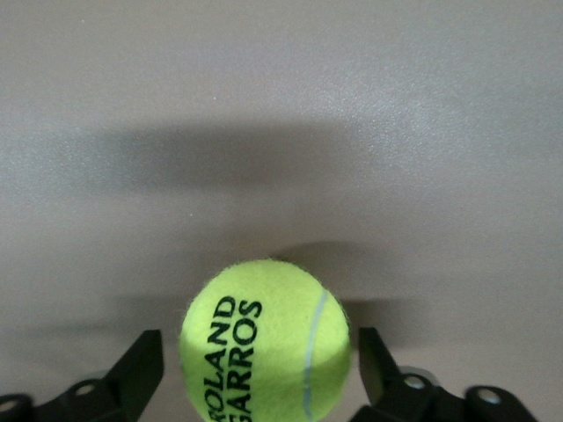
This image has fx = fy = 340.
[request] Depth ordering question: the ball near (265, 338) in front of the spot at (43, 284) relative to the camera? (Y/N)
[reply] Y.
